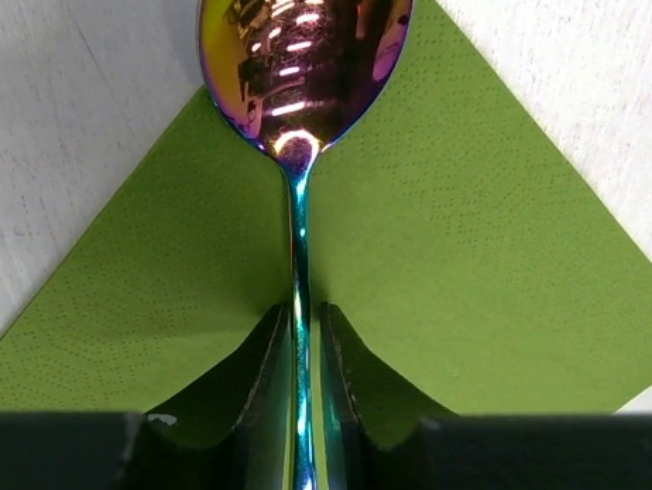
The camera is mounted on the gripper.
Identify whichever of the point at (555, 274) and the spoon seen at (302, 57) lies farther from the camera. the point at (555, 274)
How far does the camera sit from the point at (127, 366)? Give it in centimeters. approximately 14.3 cm
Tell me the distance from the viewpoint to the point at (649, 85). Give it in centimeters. approximately 13.9 cm
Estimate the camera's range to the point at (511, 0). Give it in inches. approximately 4.7 in
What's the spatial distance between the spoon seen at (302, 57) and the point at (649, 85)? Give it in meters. approximately 0.093 m
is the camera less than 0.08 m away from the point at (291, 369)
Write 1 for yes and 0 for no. 0
